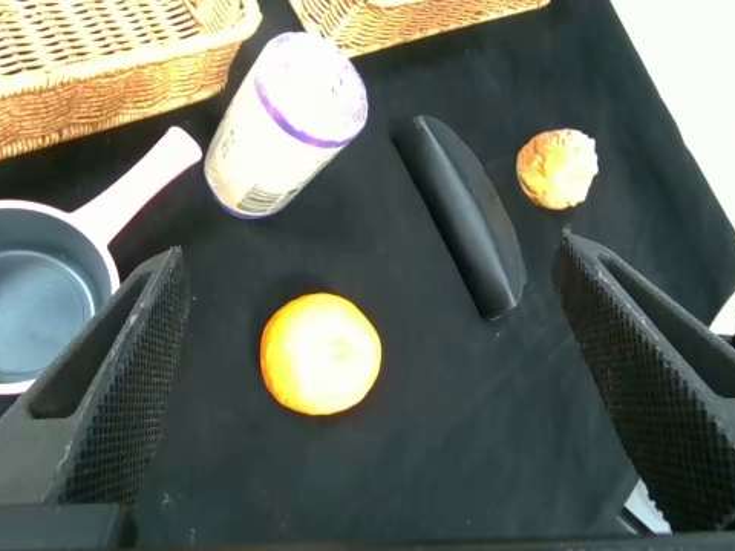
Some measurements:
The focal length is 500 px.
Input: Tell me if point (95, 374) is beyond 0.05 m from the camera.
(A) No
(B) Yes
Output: (B)
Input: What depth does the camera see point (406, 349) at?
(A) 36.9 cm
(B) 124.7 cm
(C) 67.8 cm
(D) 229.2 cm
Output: (A)
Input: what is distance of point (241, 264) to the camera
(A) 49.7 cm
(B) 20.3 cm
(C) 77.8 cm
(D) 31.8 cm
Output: (D)
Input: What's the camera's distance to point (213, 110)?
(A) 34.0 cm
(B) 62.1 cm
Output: (A)
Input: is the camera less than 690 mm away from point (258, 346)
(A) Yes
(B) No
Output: (A)
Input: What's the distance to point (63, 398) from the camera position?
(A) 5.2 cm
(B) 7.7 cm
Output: (B)
